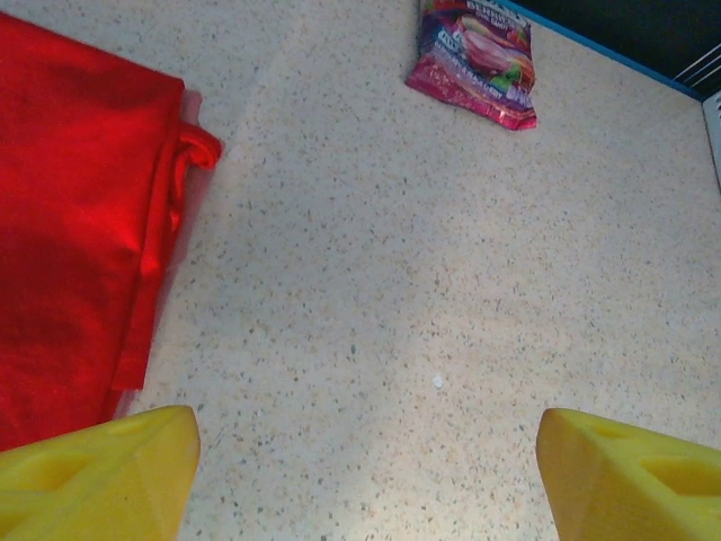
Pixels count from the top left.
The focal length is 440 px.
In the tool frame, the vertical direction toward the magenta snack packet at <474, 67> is up.
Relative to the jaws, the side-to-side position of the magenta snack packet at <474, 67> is 9.3 centimeters to the right.
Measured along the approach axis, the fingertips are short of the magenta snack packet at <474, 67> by 35.7 centimeters.
